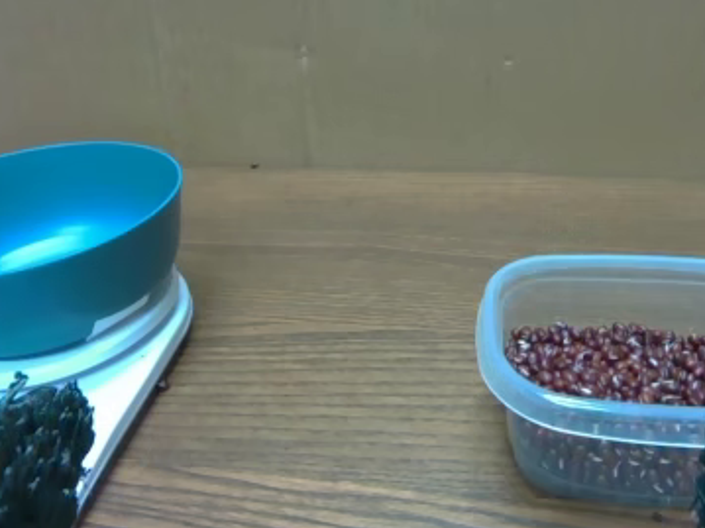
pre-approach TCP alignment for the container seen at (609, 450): Right: 8.1 centimetres, then down: 12.9 centimetres
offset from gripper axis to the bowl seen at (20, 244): Left: 25.7 centimetres, then down: 13.6 centimetres
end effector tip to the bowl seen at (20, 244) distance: 41.3 centimetres
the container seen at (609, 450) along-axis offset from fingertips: 11.6 centimetres
